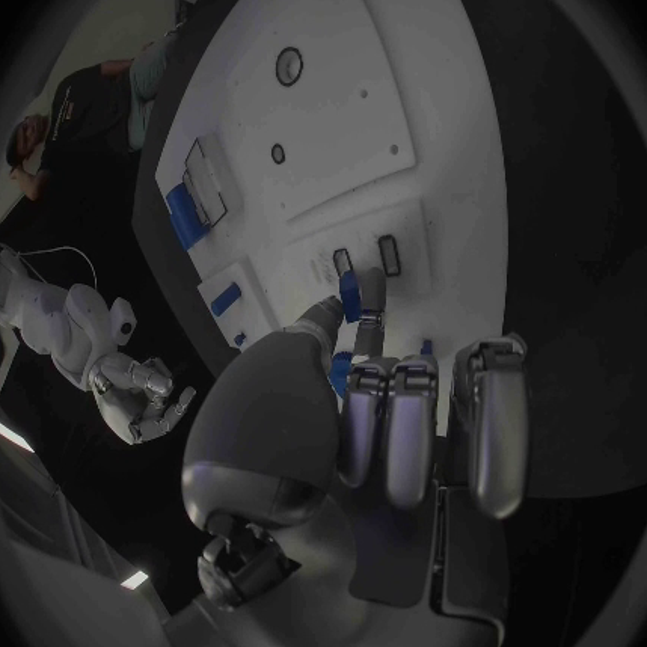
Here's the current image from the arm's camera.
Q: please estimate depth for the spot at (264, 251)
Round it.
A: 20 centimetres
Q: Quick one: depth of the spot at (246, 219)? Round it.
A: 19 centimetres
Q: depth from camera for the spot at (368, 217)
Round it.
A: 12 centimetres
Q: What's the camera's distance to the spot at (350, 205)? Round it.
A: 13 centimetres
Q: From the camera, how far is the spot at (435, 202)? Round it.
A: 10 centimetres
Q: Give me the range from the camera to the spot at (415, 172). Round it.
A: 10 centimetres
